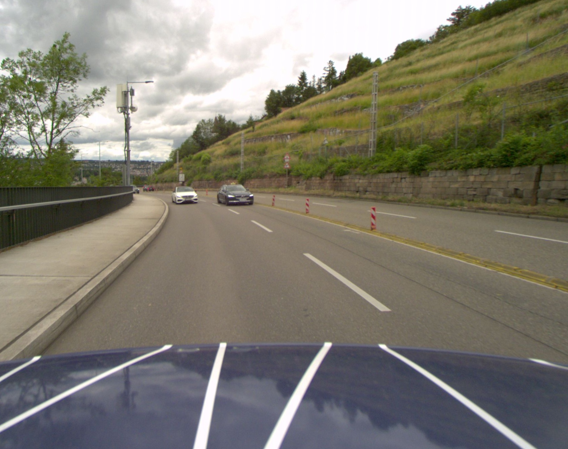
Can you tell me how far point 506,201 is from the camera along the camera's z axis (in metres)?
13.8

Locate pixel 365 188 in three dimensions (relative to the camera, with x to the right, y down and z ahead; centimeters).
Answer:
(527, -258, 2239)

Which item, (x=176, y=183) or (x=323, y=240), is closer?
(x=323, y=240)

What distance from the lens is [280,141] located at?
5158 cm

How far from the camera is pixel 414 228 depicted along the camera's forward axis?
10.9 meters

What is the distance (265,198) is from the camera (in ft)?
88.4

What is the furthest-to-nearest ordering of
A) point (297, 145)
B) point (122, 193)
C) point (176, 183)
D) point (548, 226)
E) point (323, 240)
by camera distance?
point (176, 183) > point (297, 145) > point (122, 193) > point (548, 226) > point (323, 240)

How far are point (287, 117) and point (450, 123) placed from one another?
44529 mm

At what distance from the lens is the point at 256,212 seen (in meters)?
16.1

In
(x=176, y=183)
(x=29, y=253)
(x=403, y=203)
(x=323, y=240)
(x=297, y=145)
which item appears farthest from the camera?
(x=176, y=183)

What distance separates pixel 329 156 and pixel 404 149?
31.1 feet

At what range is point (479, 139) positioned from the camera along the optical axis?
634 inches

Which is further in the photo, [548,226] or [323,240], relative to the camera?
[548,226]

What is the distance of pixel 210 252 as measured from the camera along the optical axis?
24.6ft

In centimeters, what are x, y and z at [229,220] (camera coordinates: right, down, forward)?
(-242, -17, 1321)

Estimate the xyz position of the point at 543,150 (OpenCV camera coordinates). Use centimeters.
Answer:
(918, -281, 1315)

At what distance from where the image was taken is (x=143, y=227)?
10.5 metres

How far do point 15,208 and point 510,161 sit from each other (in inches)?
641

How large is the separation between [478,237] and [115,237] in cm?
984

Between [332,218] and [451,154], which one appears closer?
[332,218]

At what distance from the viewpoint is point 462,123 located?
1910 centimetres

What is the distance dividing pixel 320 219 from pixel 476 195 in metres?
7.07

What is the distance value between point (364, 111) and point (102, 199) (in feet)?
130
